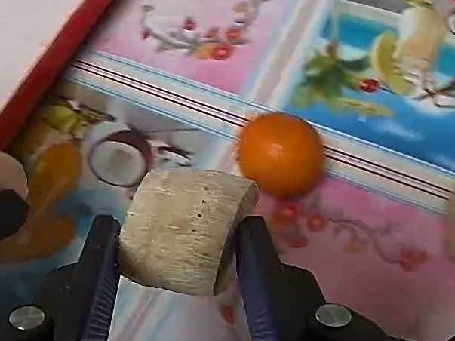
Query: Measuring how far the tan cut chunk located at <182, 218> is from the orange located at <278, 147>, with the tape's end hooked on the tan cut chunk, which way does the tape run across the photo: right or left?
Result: Right.
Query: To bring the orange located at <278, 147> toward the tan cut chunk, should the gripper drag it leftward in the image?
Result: Yes.
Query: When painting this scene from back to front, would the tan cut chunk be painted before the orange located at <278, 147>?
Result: No.
